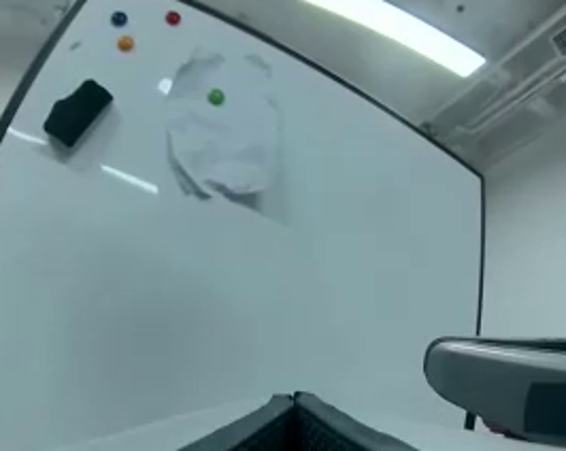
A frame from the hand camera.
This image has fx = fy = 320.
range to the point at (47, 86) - 0.447 m
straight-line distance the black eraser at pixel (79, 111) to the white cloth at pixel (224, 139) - 0.250 m
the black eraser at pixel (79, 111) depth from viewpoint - 0.437 m
